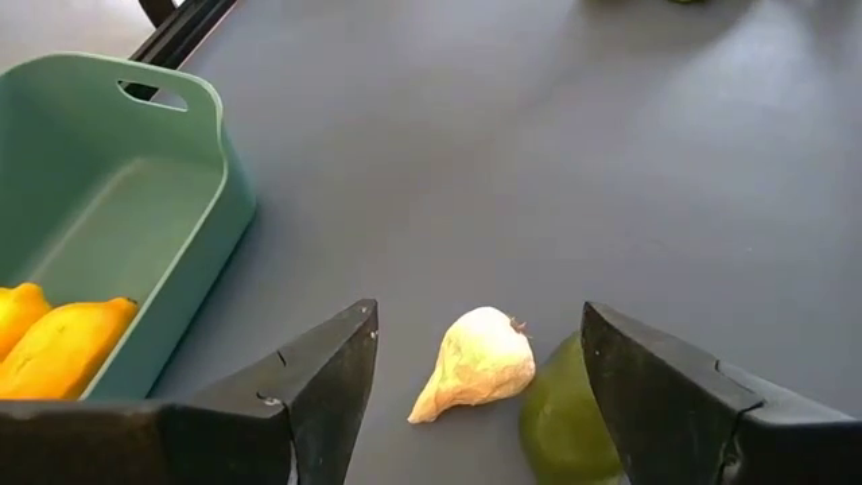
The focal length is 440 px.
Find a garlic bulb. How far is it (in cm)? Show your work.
Pixel: (486, 364)
Edges: (451, 326), (476, 405)
Size in the image = √((476 − 451)² + (405 − 326)²) = 83 px
Physical size ≈ 3.7 cm
Depth = focal length × physical size / size in the image = 440 × 3.7 / 83 = 19.6 cm
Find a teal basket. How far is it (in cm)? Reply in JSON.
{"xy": [127, 200], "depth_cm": 28.4}
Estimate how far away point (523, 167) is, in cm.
28.2
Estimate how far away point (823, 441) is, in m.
0.044
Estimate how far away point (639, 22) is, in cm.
34.1
